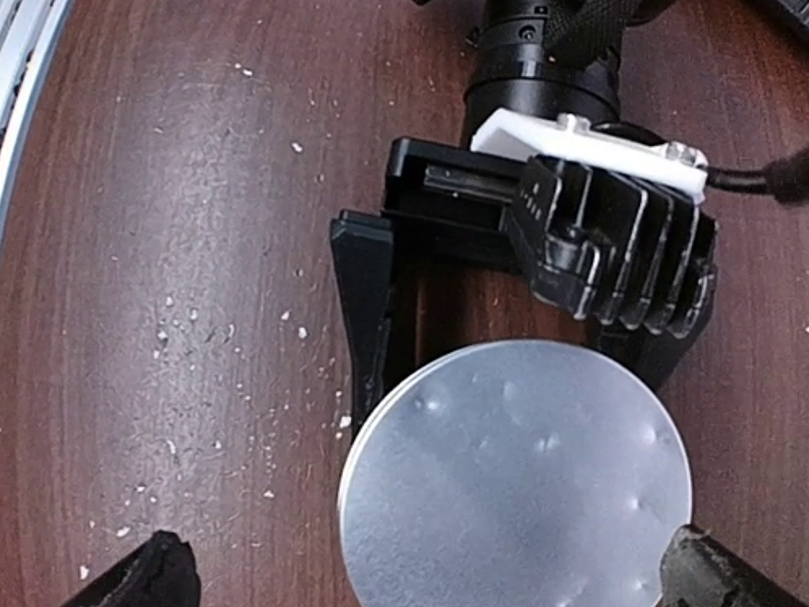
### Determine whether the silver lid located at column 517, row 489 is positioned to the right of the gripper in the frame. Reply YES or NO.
YES

